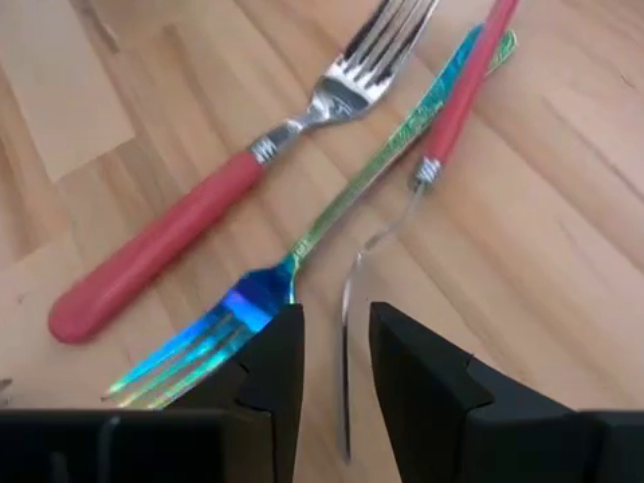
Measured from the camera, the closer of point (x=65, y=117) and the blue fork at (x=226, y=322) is the blue fork at (x=226, y=322).
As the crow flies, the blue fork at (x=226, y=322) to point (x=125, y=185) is 7.6 centimeters.
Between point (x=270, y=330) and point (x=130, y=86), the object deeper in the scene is point (x=130, y=86).
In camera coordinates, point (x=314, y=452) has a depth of 13.4 centimeters.
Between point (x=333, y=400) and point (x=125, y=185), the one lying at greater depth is point (x=125, y=185).
